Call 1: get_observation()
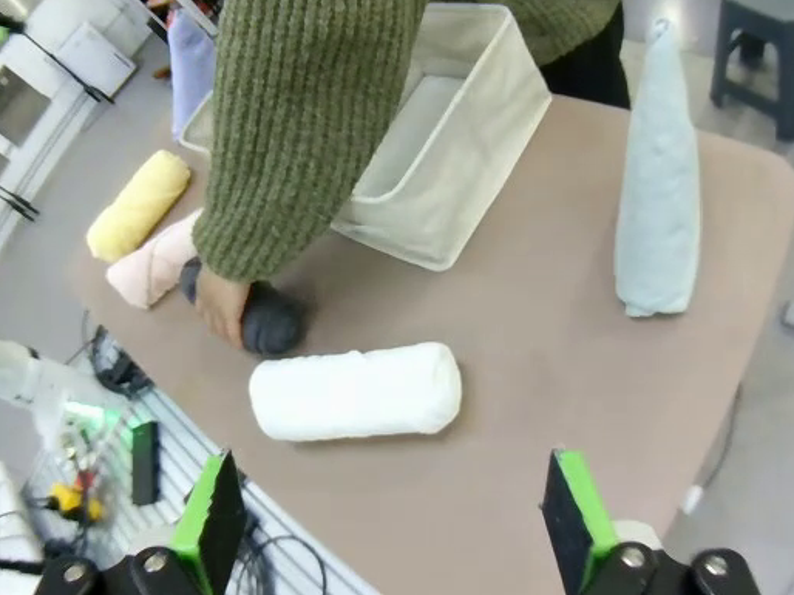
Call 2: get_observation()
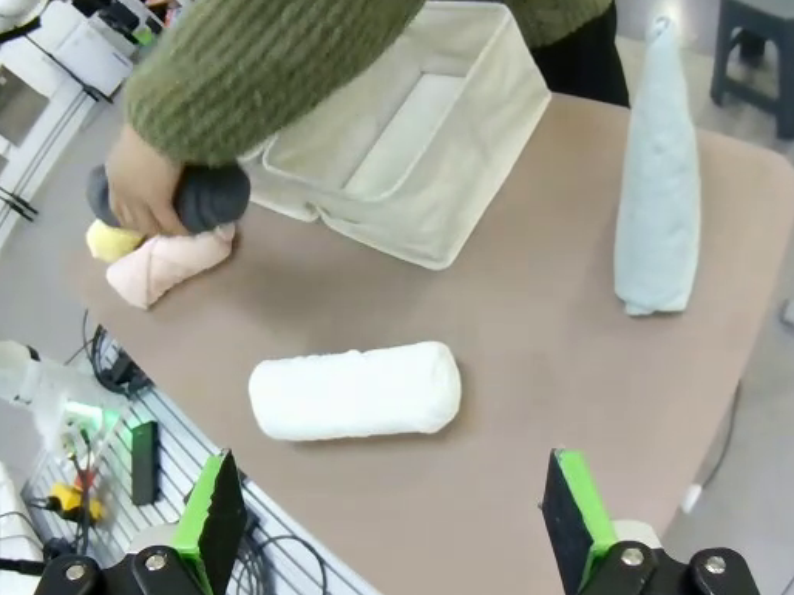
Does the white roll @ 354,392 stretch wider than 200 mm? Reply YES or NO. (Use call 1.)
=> NO
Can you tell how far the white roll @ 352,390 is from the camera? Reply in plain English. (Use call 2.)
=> The camera is separated from the white roll @ 352,390 by 524 mm.
